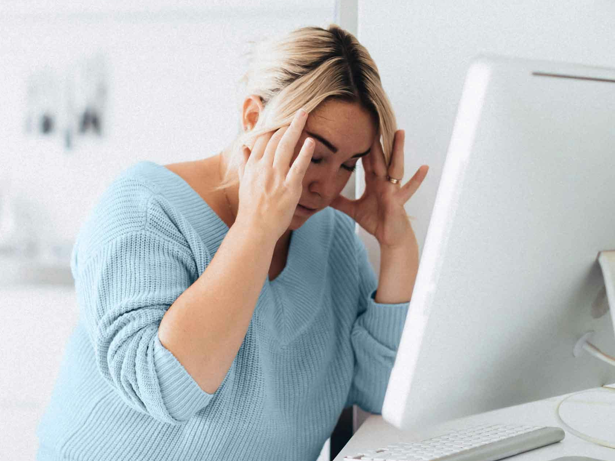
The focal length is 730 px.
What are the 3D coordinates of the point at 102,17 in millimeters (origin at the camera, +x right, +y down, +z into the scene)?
(-757, -787, 2656)

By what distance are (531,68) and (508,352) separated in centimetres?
28

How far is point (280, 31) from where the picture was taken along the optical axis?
8.70 feet

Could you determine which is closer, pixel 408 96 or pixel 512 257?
pixel 512 257

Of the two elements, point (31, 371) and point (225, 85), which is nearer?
point (31, 371)

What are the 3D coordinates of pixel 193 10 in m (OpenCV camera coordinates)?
(-0.39, -0.75, 2.48)

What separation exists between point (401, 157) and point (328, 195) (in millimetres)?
180

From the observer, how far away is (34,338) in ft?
7.32

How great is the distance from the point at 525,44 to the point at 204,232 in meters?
0.66

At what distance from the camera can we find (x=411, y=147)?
52.3 inches

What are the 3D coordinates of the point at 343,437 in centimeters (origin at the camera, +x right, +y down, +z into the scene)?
(7, 39, 137)

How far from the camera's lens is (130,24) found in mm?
2711

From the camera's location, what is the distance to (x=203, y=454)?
98 cm

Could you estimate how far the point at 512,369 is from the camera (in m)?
0.74

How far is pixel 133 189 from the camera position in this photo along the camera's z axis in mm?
998

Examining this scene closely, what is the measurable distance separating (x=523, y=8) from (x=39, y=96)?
2.04 meters

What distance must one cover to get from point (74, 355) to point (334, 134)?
51 cm

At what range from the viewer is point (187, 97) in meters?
2.71

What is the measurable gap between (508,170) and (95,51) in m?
2.42

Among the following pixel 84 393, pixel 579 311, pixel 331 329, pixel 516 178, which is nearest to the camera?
pixel 516 178

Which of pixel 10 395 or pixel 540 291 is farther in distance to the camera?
pixel 10 395

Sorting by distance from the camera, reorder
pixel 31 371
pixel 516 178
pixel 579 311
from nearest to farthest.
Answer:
pixel 516 178 < pixel 579 311 < pixel 31 371

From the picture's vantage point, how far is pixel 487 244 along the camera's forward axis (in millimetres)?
621
